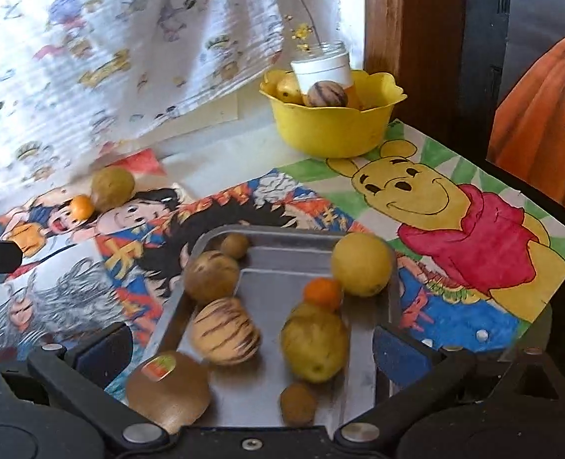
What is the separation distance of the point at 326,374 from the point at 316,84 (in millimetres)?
345

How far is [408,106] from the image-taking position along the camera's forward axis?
0.622 meters

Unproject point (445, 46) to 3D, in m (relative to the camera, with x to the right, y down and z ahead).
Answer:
(0.318, -0.348, 0.605)

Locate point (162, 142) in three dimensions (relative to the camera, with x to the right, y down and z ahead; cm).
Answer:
(-18.4, -13.5, 54.4)

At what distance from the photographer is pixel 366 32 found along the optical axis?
1.846ft

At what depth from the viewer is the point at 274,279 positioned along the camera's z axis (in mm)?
358

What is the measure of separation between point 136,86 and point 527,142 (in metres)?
0.699

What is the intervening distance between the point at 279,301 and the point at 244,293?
0.034 m

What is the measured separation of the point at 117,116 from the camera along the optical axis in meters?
0.438

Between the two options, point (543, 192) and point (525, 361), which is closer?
point (525, 361)

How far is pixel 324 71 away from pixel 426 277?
29.1 centimetres

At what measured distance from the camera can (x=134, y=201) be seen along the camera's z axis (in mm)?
469

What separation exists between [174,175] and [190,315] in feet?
0.846

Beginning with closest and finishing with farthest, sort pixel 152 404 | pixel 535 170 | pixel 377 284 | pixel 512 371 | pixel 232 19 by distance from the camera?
pixel 512 371 → pixel 152 404 → pixel 377 284 → pixel 232 19 → pixel 535 170

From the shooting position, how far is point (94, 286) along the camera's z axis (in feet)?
1.125

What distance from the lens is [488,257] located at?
369mm

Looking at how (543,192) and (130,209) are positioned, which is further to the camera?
(543,192)

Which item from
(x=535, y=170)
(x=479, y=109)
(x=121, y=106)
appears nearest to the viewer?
(x=121, y=106)

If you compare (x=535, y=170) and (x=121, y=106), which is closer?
(x=121, y=106)

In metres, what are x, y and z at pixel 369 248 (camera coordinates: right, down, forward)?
(0.075, 0.016, 0.314)

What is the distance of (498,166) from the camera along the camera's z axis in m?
0.692

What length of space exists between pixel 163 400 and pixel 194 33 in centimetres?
46.1

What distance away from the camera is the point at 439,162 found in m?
0.519
